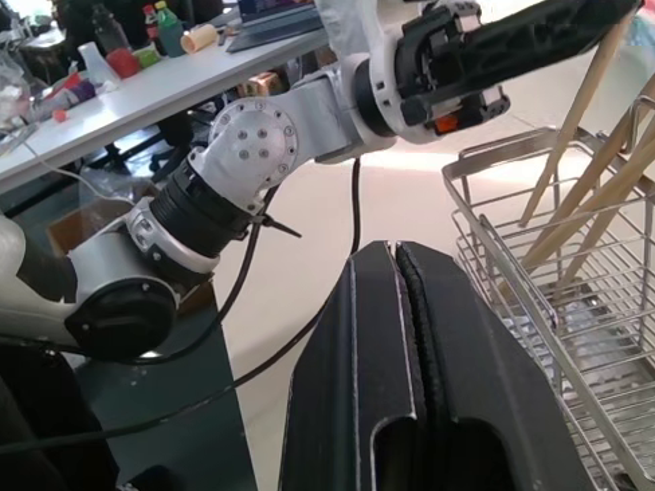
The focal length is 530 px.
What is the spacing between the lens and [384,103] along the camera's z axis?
28.6 centimetres

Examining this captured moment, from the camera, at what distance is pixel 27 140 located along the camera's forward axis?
3.920ft

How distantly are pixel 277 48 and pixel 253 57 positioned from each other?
65 mm

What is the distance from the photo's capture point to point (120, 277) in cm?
31.8

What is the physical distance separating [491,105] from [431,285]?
0.22 meters

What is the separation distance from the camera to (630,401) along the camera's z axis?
0.31 metres

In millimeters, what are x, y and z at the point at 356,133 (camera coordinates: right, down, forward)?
(17, -67, 314)

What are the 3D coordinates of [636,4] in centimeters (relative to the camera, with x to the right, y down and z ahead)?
(12.6, -9.8, 21.1)

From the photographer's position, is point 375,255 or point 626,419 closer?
point 375,255

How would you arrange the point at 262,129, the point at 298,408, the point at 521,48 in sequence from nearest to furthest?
the point at 298,408 → the point at 521,48 → the point at 262,129

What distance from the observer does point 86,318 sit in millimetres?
312

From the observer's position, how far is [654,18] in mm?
581

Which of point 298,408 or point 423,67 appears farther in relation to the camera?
point 423,67

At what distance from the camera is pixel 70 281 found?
1.038ft

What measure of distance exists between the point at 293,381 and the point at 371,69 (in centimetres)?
24.4

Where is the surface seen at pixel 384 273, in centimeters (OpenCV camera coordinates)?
(0.9, 0.4, 8.0)

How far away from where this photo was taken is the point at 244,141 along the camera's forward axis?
1.027 feet

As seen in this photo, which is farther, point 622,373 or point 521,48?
point 622,373

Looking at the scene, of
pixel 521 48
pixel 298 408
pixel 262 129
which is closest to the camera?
pixel 298 408

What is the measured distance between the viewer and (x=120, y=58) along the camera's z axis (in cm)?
142.6

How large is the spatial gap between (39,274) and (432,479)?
294mm

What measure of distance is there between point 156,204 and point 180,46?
4.400 ft
